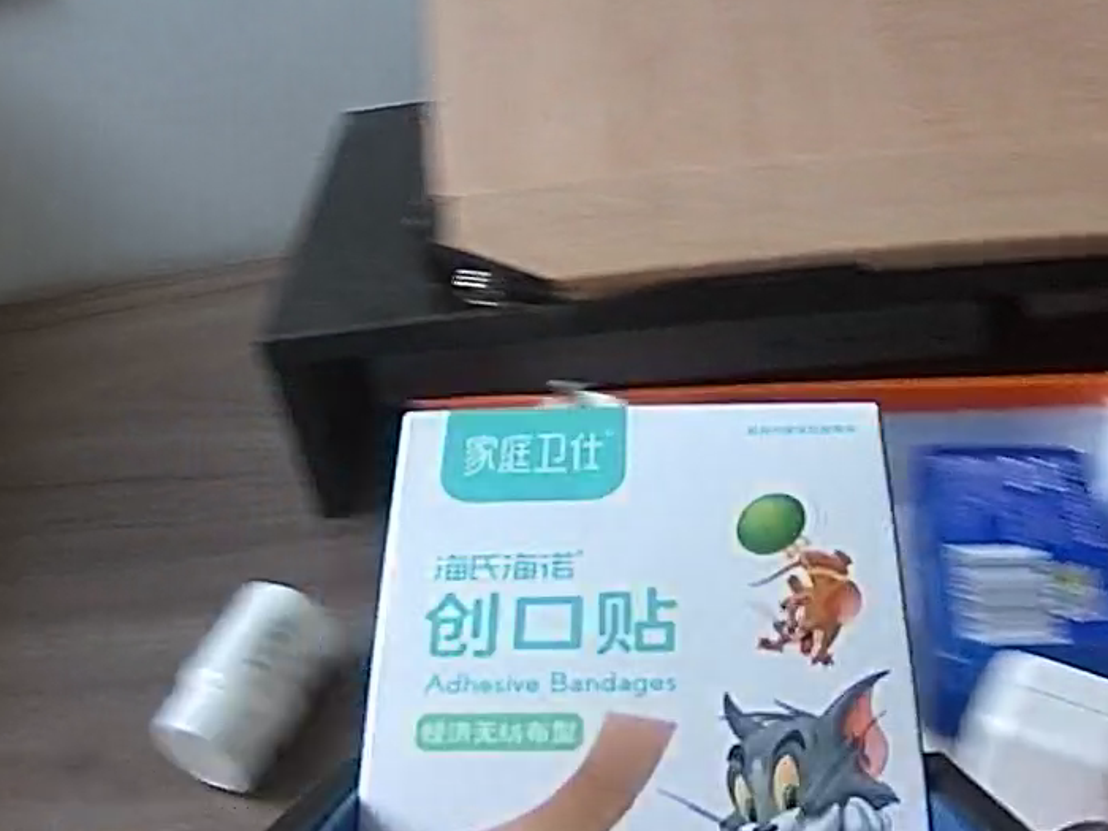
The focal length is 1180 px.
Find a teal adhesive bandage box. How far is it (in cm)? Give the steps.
Pixel: (641, 830)
Edges: (365, 758), (921, 756)
Apparent size = sqrt((921 - 365)**2 + (758 - 756)**2) = 556 px
Real size ~ 6.1 cm
Depth = focal length * real size / apparent size = 1180 * 6.1 / 556 = 12.9 cm
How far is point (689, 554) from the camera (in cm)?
13.9
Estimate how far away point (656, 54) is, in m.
0.375
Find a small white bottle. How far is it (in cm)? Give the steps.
Pixel: (246, 687)
Edges: (194, 649), (300, 721)
Apparent size = sqrt((300 - 194)**2 + (721 - 649)**2) = 128 px
Real size ~ 3.7 cm
Depth = focal length * real size / apparent size = 1180 * 3.7 / 128 = 34.1 cm
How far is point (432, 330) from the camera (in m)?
0.357
